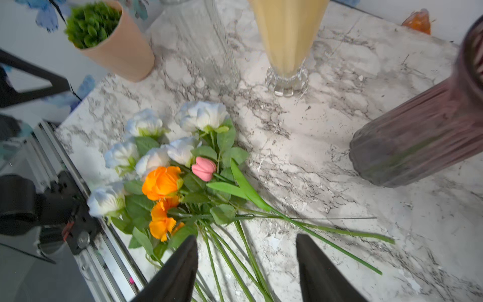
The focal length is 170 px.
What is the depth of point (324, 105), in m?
0.344
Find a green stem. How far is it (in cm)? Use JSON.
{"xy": [253, 263], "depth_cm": 28.4}
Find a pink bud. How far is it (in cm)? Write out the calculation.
Position in the image: (203, 169)
Opposite edges: (195, 163), (212, 173)
Apparent span = sqrt((212 - 195)^2 + (173 - 163)^2) = 20 px
Actual span ≈ 3.5 cm
Depth = focal length * actual span / apparent span = 170 * 3.5 / 20 = 29.8 cm
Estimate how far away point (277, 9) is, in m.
0.180
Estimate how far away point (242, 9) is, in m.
0.465
